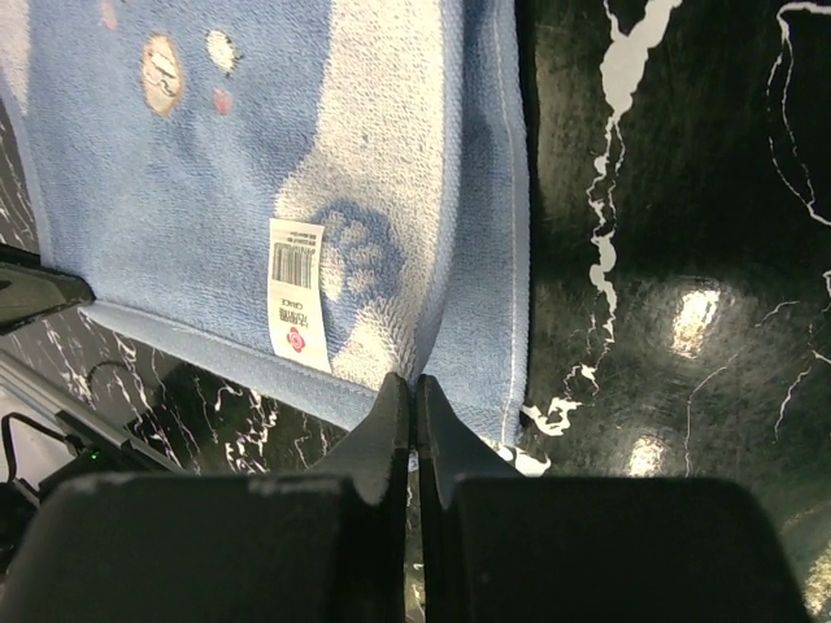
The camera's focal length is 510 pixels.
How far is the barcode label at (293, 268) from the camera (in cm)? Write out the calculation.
Physical size ≈ 1.5 cm
Edge pixels: (293, 244), (293, 284)
Apparent size = 284 − 244 = 40 px
Depth = focal length × physical size / apparent size = 510 × 1.5 / 40 = 19.1 cm
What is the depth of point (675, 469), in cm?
17.6
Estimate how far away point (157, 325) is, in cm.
25.2
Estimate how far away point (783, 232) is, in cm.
12.6
